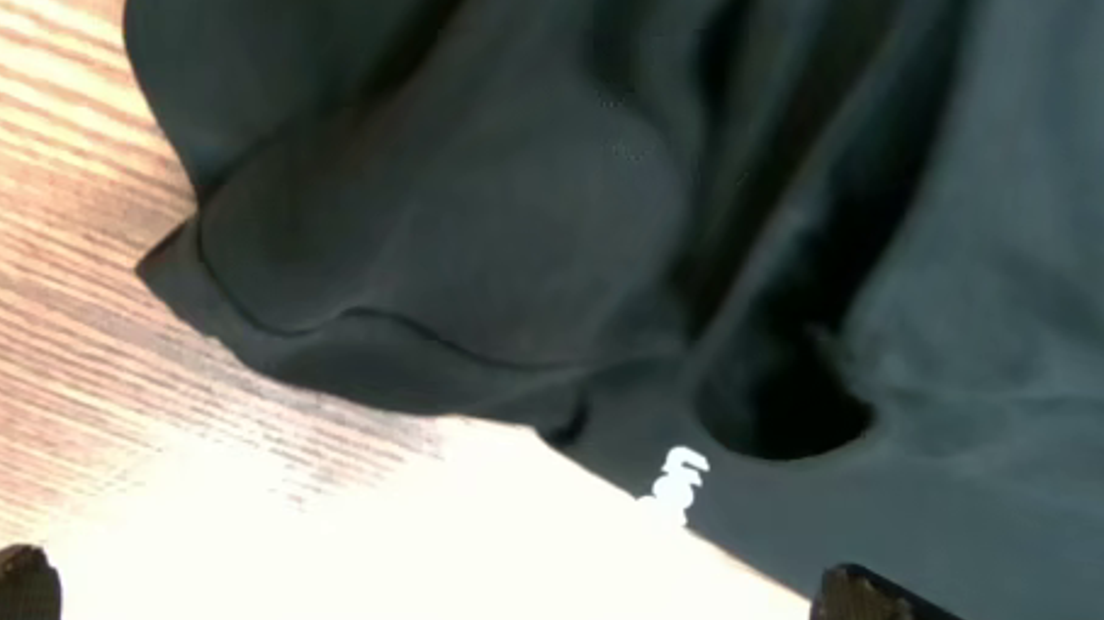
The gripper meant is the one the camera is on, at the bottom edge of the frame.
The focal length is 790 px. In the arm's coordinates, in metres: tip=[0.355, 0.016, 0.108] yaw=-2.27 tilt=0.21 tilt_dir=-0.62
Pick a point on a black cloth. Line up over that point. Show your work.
Black cloth: pixel (699, 161)
Where the gripper would land: (444, 340)
Gap right in the picture: about 0.062 m
Gap up in the picture: about 0.046 m
Picture right, in the arm's axes = (cos(yaw), sin(yaw)) = (cos(-2.27), sin(-2.27)) = (-0.644, -0.765)
Picture up, in the arm's axes = (-sin(yaw), cos(yaw)) = (0.765, -0.644)
Move = gap right * picture right + gap up * picture up = 0.062 * (-0.644, -0.765) + 0.046 * (0.765, -0.644) = (-0.005, -0.077) m
Goal = tip + move = (0.355, 0.016) + (-0.005, -0.077) = (0.350, -0.061) m
Length of the move = sqrt((-0.005)^2 + (-0.077)^2) = 0.077 m
Already lined up (within 0.02 m)? 0.077 >= 0.02, so no
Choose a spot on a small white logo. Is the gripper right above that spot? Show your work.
Small white logo: pixel (672, 497)
Where the gripper would land: (444, 340)
Gap right in the picture: about 0.064 m
Gap up in the picture: about -0.045 m
Picture right, in the arm's axes = (cos(yaw), sin(yaw)) = (cos(-2.27), sin(-2.27)) = (-0.644, -0.765)
Picture up, in the arm's axes = (-sin(yaw), cos(yaw)) = (0.765, -0.644)
Move = gap right * picture right + gap up * picture up = 0.064 * (-0.644, -0.765) + (-0.045) * (0.765, -0.644) = (-0.076, -0.020) m
Goal = tip + move = (0.355, 0.016) + (-0.076, -0.020) = (0.279, -0.004) m
Length of the move = sqrt((-0.076)^2 + (-0.020)^2) = 0.079 m
Lined up (within 0.02 m)? 0.079 >= 0.02, so no
